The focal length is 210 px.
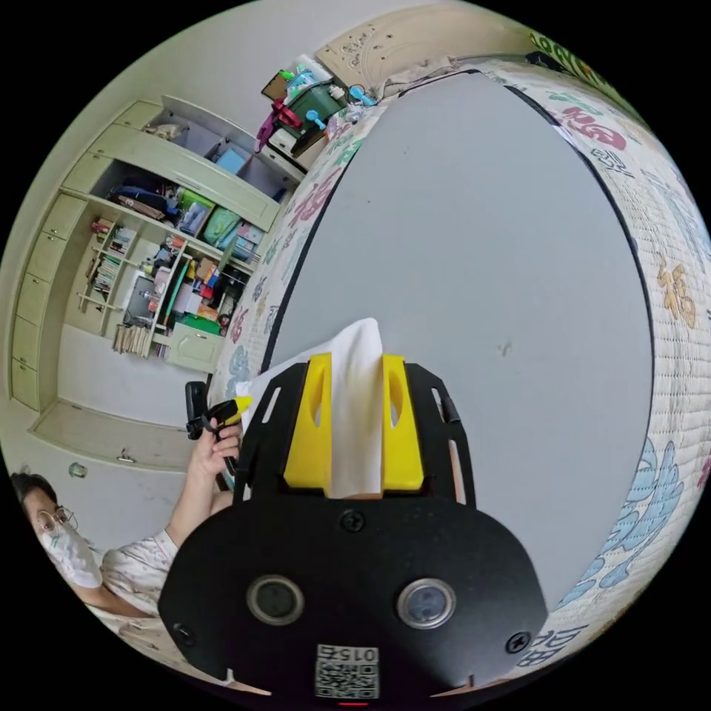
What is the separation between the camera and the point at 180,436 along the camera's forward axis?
280.2 centimetres

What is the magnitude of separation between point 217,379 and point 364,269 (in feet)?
2.953

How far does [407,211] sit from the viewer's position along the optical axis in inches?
12.29

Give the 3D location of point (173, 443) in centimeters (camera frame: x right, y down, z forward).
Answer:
(-314.5, 139.2, 264.1)

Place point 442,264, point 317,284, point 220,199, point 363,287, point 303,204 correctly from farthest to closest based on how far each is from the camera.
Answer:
point 220,199 → point 303,204 → point 317,284 → point 363,287 → point 442,264

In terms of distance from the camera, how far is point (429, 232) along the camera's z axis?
0.897ft

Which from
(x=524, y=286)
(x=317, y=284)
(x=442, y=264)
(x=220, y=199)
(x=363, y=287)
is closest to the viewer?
(x=524, y=286)

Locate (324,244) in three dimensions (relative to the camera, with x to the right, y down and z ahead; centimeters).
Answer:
(-8.2, -30.1, 48.6)

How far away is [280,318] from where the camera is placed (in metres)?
0.546

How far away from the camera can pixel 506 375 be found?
0.176 m

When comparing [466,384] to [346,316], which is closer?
[466,384]

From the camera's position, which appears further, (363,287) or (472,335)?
(363,287)

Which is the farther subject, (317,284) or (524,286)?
(317,284)

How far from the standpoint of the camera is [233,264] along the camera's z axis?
265.0 cm

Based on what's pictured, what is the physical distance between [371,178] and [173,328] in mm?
3409

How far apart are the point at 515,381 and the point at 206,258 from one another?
363.1cm

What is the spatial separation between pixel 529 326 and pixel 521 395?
70 mm

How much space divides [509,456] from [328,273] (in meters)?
0.444

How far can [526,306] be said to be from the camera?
6.80 inches

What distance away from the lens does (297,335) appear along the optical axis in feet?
1.480

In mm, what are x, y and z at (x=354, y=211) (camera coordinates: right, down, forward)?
(-4, -365, 433)

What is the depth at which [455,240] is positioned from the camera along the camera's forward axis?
24.3 centimetres

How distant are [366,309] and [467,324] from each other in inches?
6.25
